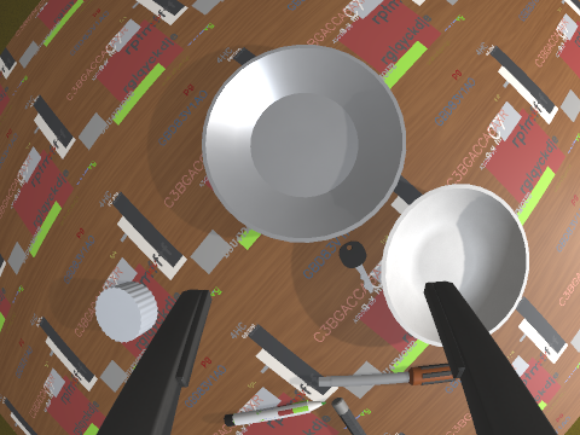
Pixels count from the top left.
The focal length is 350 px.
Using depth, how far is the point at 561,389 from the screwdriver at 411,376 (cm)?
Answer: about 17.9 cm
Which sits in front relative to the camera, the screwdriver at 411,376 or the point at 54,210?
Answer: the screwdriver at 411,376
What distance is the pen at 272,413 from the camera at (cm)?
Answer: about 25.0 cm
